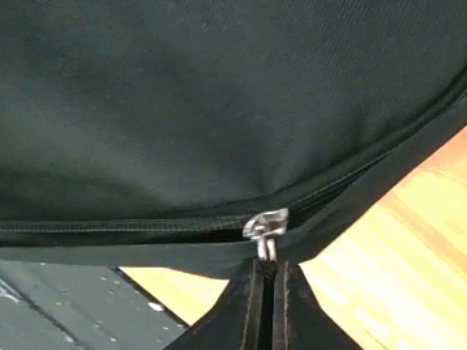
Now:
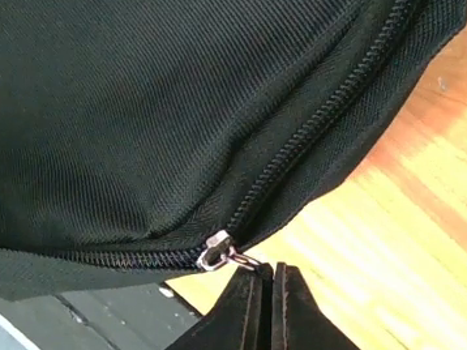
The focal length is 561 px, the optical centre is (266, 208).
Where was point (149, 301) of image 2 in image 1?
[138, 316]
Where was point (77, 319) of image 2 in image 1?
[68, 339]
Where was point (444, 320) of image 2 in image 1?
[414, 316]
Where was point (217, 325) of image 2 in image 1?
on the gripper
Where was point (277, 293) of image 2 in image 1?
on the gripper
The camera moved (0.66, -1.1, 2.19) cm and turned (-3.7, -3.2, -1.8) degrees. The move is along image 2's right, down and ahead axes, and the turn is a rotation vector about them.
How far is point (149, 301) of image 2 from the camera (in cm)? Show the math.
In image 1: (138, 316)
Lens distortion: small
Corrected for the turn = (138, 316) rotated by (3.7, 3.2, 1.8) degrees = (169, 274)
Disparity in y = 274 - 301 = -27 px
Pixels from centre = 274 - 208 = 66 px
Depth = (focal length * move down - pixels from centre * move ahead) / disparity = (561 * (-1.1) - 66 * 2.19) / (-27) = (-617.1 - 144.54) / (-27) = -761.64 / (-27) = 28.2 cm
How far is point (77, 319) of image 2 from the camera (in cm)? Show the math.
In image 1: (68, 339)
Lens distortion: small
Corrected for the turn = (68, 339) rotated by (3.7, 3.2, 1.8) degrees = (101, 294)
Disparity in y = 294 - 319 = -25 px
Pixels from centre = 294 - 208 = 86 px
Depth = (focal length * move down - pixels from centre * move ahead) / disparity = (561 * (-1.1) - 86 * 2.19) / (-25) = (-617.1 - 188.34) / (-25) = -805.44 / (-25) = 32.2 cm
